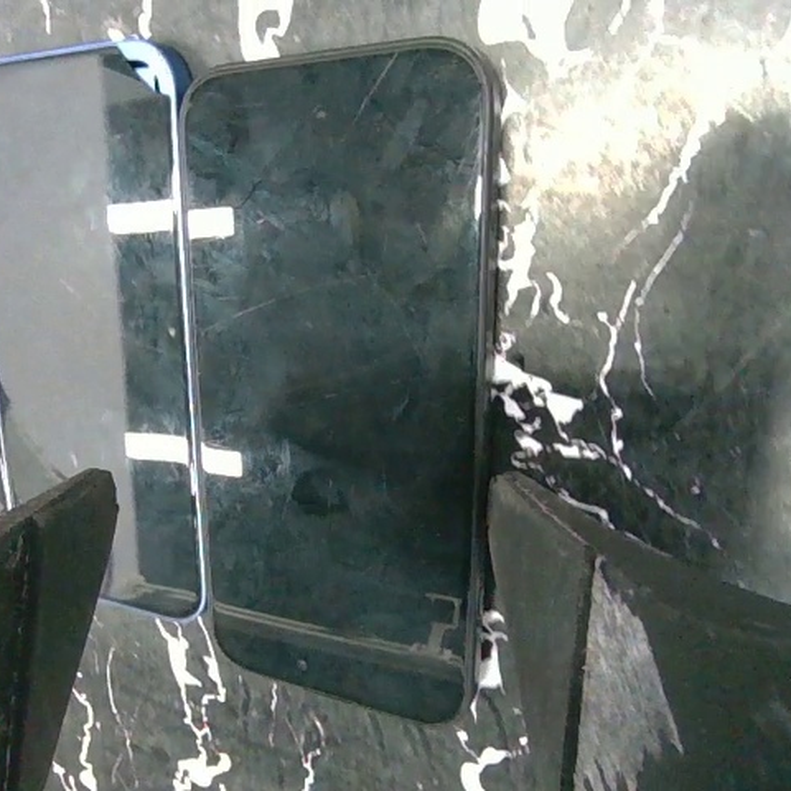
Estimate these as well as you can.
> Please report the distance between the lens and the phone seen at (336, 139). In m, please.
0.149 m.
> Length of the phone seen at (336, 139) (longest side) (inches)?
6.0 in.
